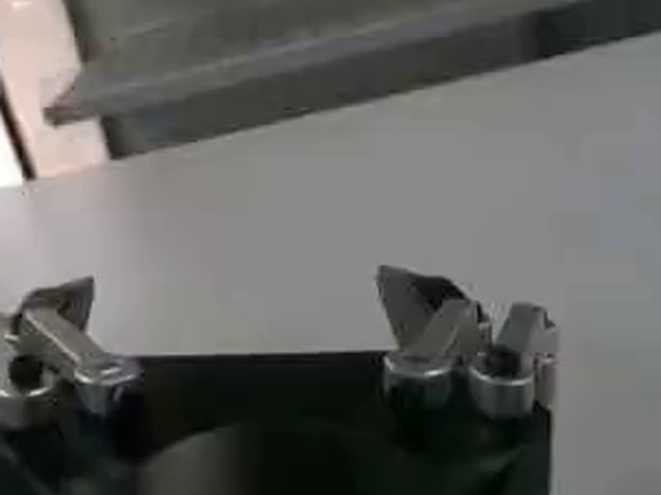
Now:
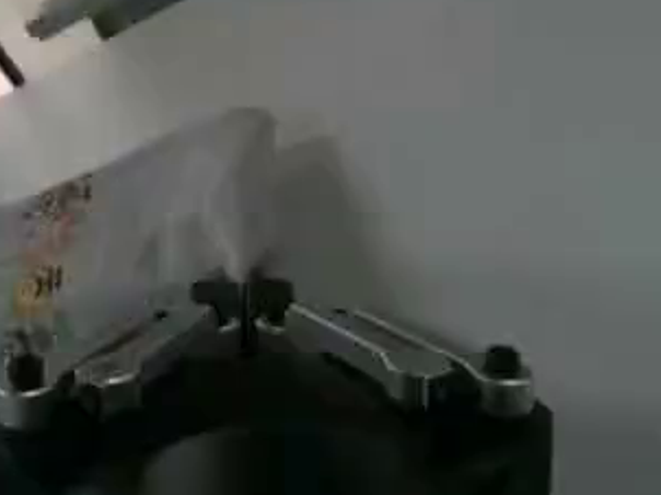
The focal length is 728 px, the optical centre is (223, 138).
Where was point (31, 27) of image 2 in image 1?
[46, 112]
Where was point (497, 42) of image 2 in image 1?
[511, 255]
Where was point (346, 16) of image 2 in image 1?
[376, 194]
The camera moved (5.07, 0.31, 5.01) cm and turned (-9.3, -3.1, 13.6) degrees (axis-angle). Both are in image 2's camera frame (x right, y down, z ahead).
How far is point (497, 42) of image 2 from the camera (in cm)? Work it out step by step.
Match in image 1: (511, 255)
Lens distortion: small
Corrected for the turn = (511, 255) rotated by (9.3, 3.1, -13.6) degrees = (562, 62)
Parallax in x = 562 - 497 = 65 px
Pixels from centre = 562 - 223 = 339 px
Depth = (focal length * move right - pixels from centre * move ahead) / parallax = (728 * 5.07 - 339 * 5.01) / 65 = (3690.96 - 1698.39) / 65 = 1992.57 / 65 = 30.7 cm
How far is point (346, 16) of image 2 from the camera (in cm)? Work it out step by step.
Match in image 1: (376, 194)
Lens distortion: small
Corrected for the turn = (376, 194) rotated by (9.3, 3.1, -13.6) degrees = (413, 34)
Parallax in x = 413 - 346 = 67 px
Pixels from centre = 413 - 223 = 190 px
Depth = (focal length * move right - pixels from centre * move ahead) / parallax = (728 * 5.07 - 190 * 5.01) / 67 = (3690.96 - 951.9) / 67 = 2739.06 / 67 = 40.9 cm
